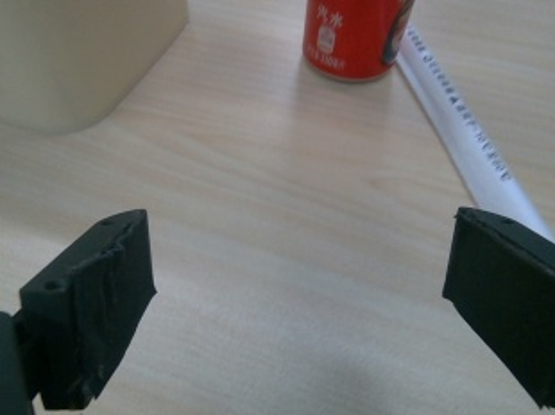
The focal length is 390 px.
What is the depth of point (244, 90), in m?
0.224
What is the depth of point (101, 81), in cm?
19.4
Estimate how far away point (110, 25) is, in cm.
18.6
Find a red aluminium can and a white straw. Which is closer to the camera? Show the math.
Red aluminium can: pixel (358, 16), depth: about 19.7 cm
White straw: pixel (498, 195), depth: about 17.5 cm
Depths: 17.5 < 19.7
Answer: white straw
